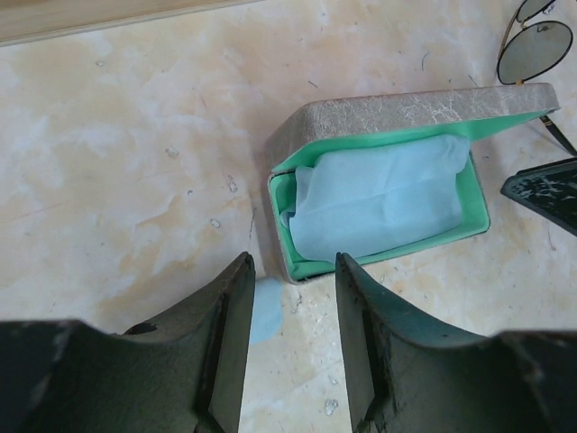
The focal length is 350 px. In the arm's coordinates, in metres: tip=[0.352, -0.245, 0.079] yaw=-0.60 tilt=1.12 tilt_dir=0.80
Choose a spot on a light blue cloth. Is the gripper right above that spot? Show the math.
Light blue cloth: at (367, 202)
Spot straight below the gripper: (261, 271)
Gap right in the image ≈ 0.067 m
Gap up in the image ≈ 0.046 m
Image right, in the arm's axes = (cos(yaw), sin(yaw)) = (cos(-0.60), sin(-0.60)) = (0.825, -0.565)
Image up, in the arm's axes = (-sin(yaw), cos(yaw)) = (0.565, 0.825)
Move = gap right × image right + gap up × image up = 0.067 × (0.825, -0.565) + 0.046 × (0.565, 0.825) = (0.081, 0.000) m
Target = tip + move = (0.352, -0.245) + (0.081, 0.000) = (0.433, -0.245) m
Distance to move = √(0.081² + 0.000²) = 0.081 m
Lined up (within 0.02 m)? 0.081 ≥ 0.02, so no
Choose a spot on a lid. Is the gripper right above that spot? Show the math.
Lid: at (473, 113)
Spot straight below the gripper: (261, 271)
Gap right in the image ≈ 0.083 m
Gap up in the image ≈ 0.073 m
Image right, in the arm's axes = (cos(yaw), sin(yaw)) = (cos(-0.60), sin(-0.60)) = (0.825, -0.565)
Image up, in the arm's axes = (-sin(yaw), cos(yaw)) = (0.565, 0.825)
Move = gap right × image right + gap up × image up = 0.083 × (0.825, -0.565) + 0.073 × (0.565, 0.825) = (0.110, 0.013) m
Target = tip + move = (0.352, -0.245) + (0.110, 0.013) = (0.462, -0.232) m
Distance to move = √(0.110² + 0.013²) = 0.111 m
Lined up (within 0.02 m)? 0.111 ≥ 0.02, so no
